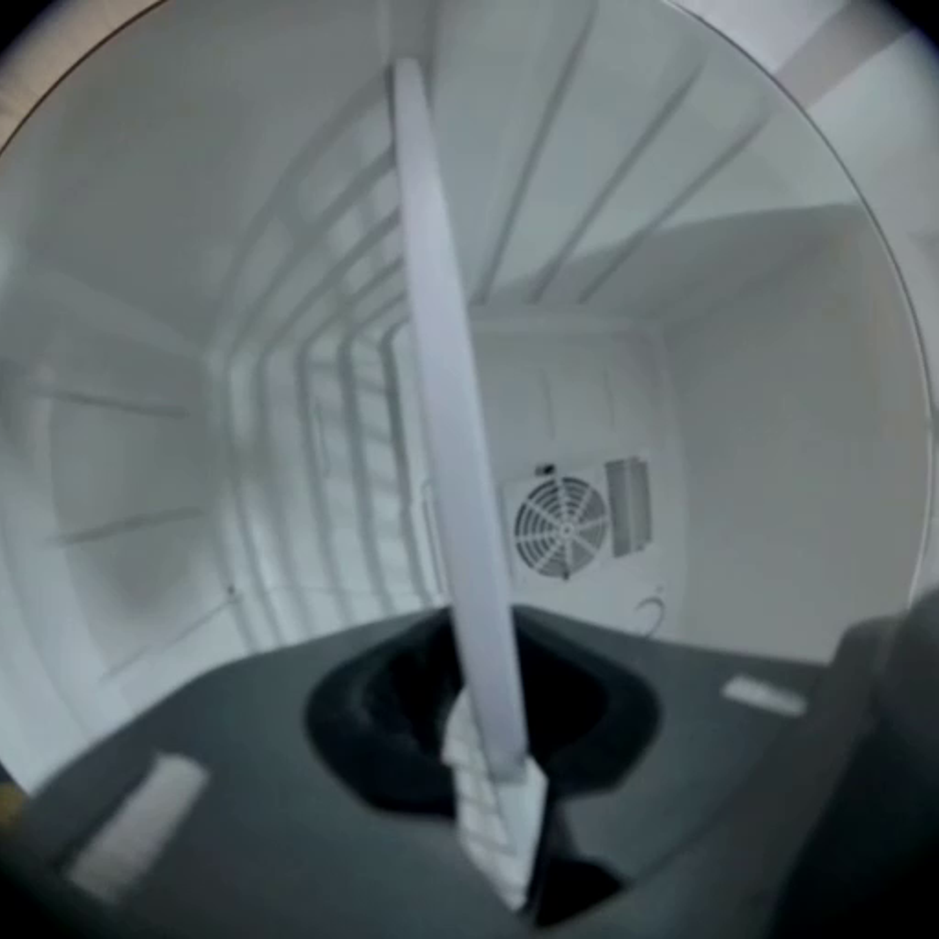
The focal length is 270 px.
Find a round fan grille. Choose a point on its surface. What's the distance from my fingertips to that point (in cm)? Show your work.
Where the fingertips would meet: pixel (490, 593), depth ~ 11.0 cm
Round fan grille: pixel (562, 523), depth ~ 21.1 cm
Forward = object depth - fingertip depth = 21.1 - 11.0 = 10.1 cm
Right of the fingertips ~ 6.4 cm
Down from the fingertips ~ -0.8 cm
Straight-line distance = sqrt(forward**2 + right**2 + down**2) = sqrt(10.1**2 + 6.4**2 + (-0.8)**2) = 12.0 cm
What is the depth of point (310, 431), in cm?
18.2
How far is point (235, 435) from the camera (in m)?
0.169
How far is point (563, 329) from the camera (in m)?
0.208
